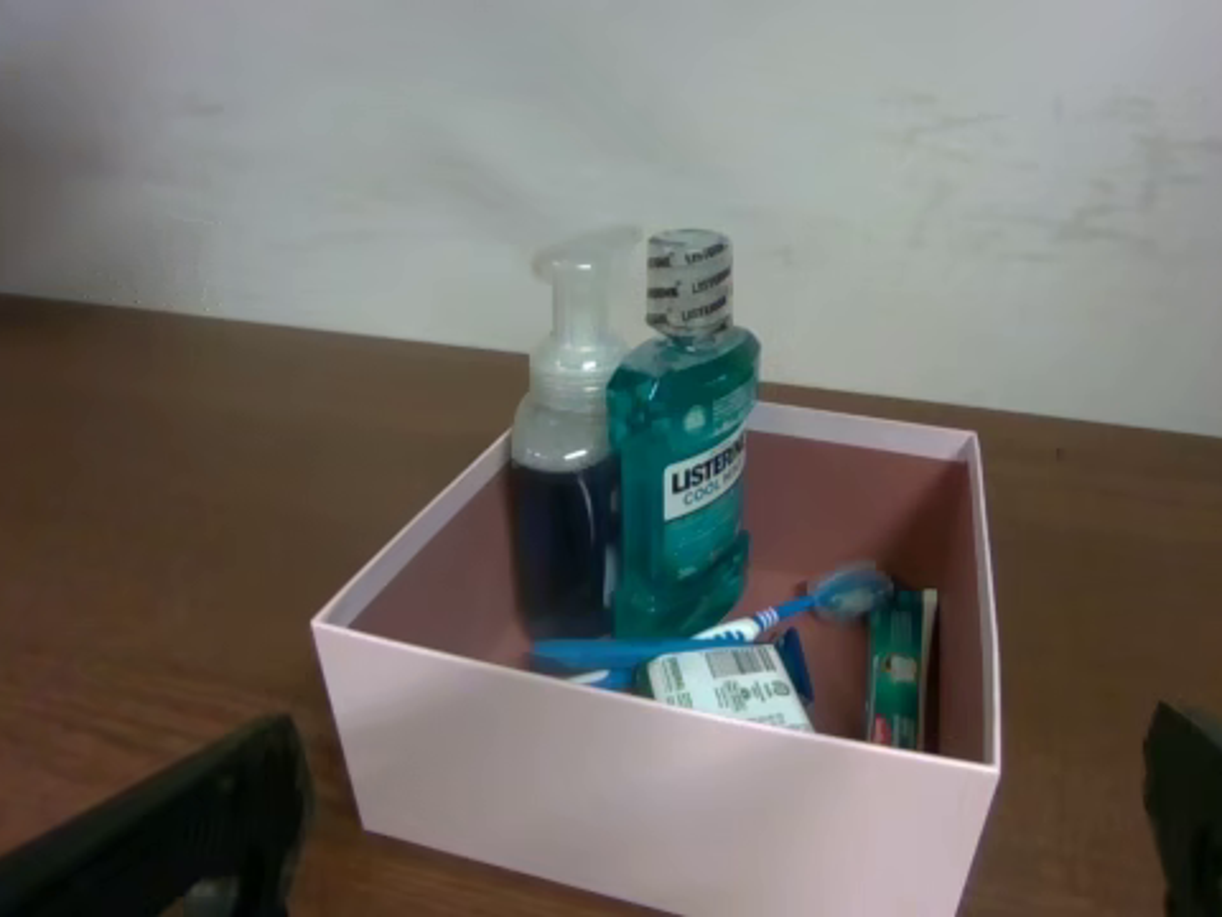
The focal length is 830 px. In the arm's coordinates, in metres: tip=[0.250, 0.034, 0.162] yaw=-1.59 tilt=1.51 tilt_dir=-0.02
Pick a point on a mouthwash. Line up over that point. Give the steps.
Mouthwash: pixel (681, 393)
Where the gripper would land: below the image
Error right in the image ≈ -0.008 m
Error up in the image ≈ 0.212 m
Image right, in the arm's axes = (cos(yaw), sin(yaw)) = (cos(-1.59), sin(-1.59)) = (-0.019, -1.000)
Image up, in the arm's axes = (-sin(yaw), cos(yaw)) = (1.000, -0.019)
Move = error right × image right + error up × image up = -0.008 × (-0.019, -1.000) + 0.212 × (1.000, -0.019) = (0.212, 0.004) m
New position = tip + move = (0.250, 0.034) + (0.212, 0.004) = (0.462, 0.038) m
Distance to move = √(0.212² + 0.004²) = 0.212 m
Lined up before the move (within 0.02 m)? 0.212 ≥ 0.02, so no
